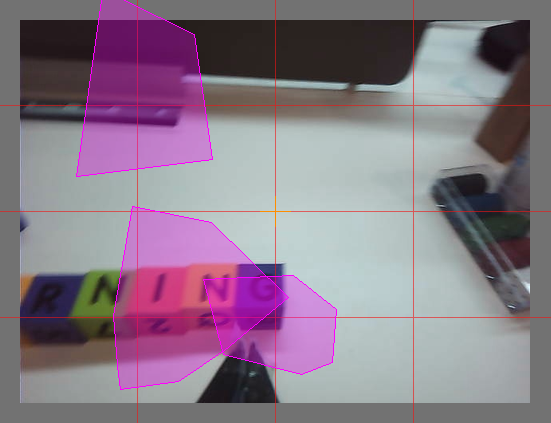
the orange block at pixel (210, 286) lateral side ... Left
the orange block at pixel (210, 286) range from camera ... 0.369 m
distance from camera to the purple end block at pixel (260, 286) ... 0.371 m
